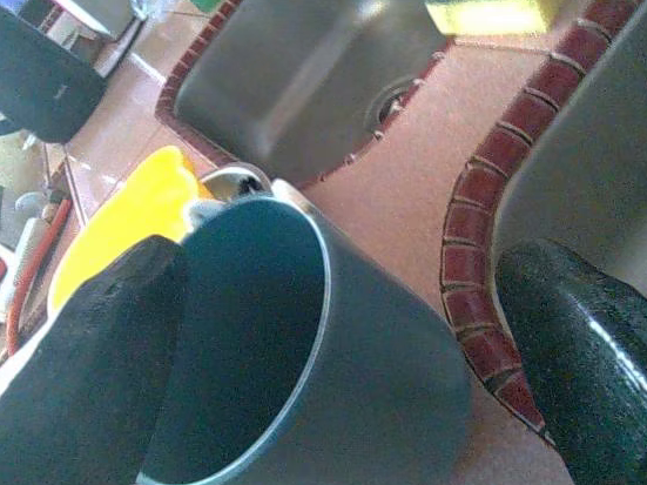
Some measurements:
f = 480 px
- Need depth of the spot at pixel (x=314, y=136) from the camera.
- 59.6 cm
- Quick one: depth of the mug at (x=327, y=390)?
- 9.8 cm
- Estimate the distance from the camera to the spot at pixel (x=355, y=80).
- 59.6 cm
